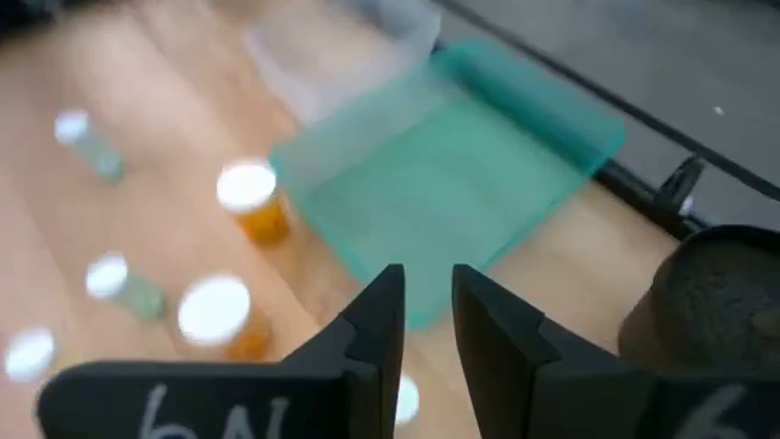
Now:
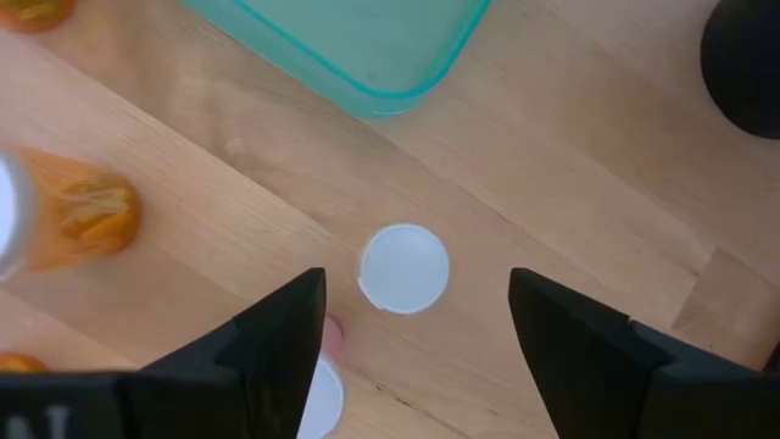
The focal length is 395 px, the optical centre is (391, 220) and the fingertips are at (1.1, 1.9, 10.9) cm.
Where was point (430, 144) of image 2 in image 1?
[434, 351]
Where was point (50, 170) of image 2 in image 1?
[255, 310]
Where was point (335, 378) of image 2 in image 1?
out of view
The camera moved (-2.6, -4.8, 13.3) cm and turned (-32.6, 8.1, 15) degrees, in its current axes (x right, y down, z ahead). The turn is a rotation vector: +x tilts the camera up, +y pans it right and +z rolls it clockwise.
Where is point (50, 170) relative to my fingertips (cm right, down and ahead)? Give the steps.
In image 1: (255, 310)
Lens distortion: small
Without the rotation = (255, 310) rotated by (32.6, -8.1, -15) degrees = (186, 123)
Parallax in x = 186 - 50 = 136 px
Pixels from centre = 186 - 391 = -205 px
Depth = (focal length × move right - pixels from centre × move ahead) / parallax = (395 × (-2.6) - (-205) × 13.3) / 136 = (-1027 - (-2726.5)) / 136 = 1699.5 / 136 = 12.5 cm
Right of the camera ≈ -11.0 cm
Down from the camera ≈ -1.6 cm
From the fingertips = (right, down, depth) - fingertips = (-11.0, -1.6, 12.5) - (1.1, 1.9, 10.9) = (-12.1, -3.5, 1.6) cm
Between the fingers? no
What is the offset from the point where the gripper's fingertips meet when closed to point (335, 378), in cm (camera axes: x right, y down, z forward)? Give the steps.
In image 1: out of view, so can't triangulate
Depth ≈ 15.8 cm
Right of the camera = (x - centre x) × depth / focal length = (335 - 391) × 15.8 / 395 = -2.2 cm
Down from the camera = (y - centre y) × depth / focal length = (378 - 220) × 15.8 / 395 = 6.3 cm
From the fingertips = (right, down, depth) - fingertips = (-2.2, 6.3, 15.8) - (1.1, 1.9, 10.9) = (-3.3, 4.4, 4.9) cm
Between the fingers? no
